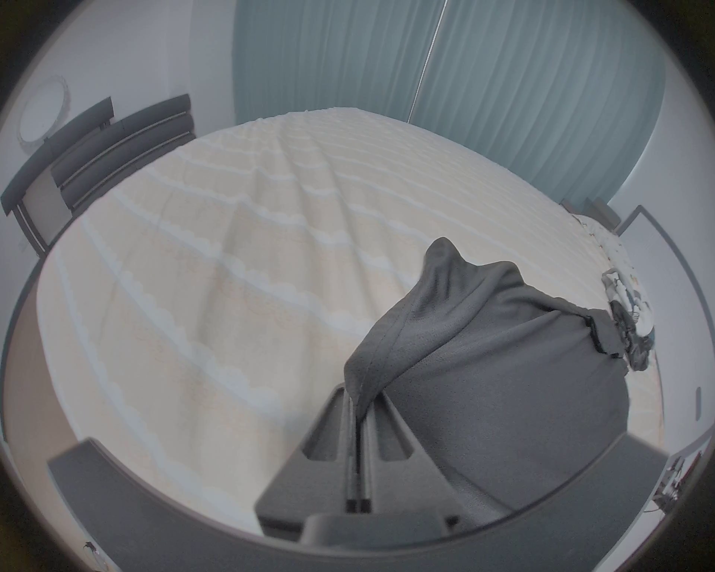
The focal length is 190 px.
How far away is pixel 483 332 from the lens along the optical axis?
141 millimetres

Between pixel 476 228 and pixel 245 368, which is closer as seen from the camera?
pixel 245 368

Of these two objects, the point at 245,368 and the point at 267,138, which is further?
the point at 267,138

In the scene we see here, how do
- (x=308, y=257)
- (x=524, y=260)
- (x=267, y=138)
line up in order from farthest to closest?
1. (x=267, y=138)
2. (x=524, y=260)
3. (x=308, y=257)

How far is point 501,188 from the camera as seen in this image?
1.544 feet

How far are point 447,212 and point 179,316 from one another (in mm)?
351

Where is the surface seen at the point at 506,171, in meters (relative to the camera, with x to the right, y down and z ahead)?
(0.774, -0.594, 0.747)

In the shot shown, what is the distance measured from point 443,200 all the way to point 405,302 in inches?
9.59

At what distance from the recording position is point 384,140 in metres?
0.468

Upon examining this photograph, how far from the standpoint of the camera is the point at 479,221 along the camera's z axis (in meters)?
0.287

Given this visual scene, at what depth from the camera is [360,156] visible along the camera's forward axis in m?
0.346

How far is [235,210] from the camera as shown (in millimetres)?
186

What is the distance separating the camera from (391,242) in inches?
8.07

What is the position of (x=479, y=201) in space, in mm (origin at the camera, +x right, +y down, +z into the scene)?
(258, -178, 344)

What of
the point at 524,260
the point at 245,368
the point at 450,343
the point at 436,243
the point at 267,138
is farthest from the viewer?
the point at 267,138

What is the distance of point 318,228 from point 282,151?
0.763 ft

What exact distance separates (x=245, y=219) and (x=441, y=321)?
21.2 centimetres

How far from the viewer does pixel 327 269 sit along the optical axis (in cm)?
16.6

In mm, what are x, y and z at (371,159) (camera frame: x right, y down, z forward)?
(29, -251, 343)

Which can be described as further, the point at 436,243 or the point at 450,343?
the point at 436,243

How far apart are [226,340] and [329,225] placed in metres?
0.143

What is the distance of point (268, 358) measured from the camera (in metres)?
0.118

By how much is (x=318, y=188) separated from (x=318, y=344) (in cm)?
20.3
